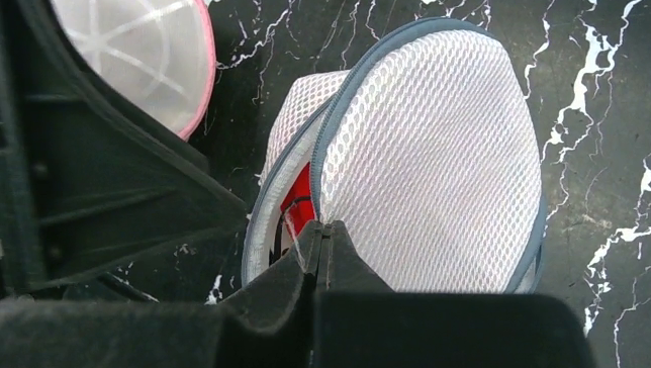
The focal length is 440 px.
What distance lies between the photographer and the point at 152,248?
0.567 ft

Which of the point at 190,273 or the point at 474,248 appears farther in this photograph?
the point at 190,273

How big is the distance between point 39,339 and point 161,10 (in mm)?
318

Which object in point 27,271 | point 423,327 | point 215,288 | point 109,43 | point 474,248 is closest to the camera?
point 423,327

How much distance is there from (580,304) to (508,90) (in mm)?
180

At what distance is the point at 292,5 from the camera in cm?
36.6

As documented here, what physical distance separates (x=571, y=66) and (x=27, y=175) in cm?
32.7

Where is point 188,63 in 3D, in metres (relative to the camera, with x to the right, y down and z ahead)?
(-0.097, -0.086, 0.315)

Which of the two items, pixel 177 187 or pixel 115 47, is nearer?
pixel 177 187

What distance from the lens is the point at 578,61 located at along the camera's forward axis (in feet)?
0.997

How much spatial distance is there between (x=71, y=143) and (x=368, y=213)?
10.6 centimetres

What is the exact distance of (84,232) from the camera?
16.1 cm

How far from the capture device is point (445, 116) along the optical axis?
0.178 m

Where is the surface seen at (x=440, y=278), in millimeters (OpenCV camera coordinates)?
(50, 41, 189)

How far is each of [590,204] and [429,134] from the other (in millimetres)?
187

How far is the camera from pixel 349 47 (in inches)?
13.76

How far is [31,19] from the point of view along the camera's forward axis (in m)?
0.129

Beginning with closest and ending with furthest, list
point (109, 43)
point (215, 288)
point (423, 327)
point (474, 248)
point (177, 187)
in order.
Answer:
point (423, 327) → point (177, 187) → point (474, 248) → point (109, 43) → point (215, 288)

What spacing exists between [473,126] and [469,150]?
1.0cm

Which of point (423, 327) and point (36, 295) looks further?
point (36, 295)

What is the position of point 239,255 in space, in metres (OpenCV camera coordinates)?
(-0.069, 0.057, 0.356)

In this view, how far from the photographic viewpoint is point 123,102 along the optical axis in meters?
0.160

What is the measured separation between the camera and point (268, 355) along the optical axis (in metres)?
0.048
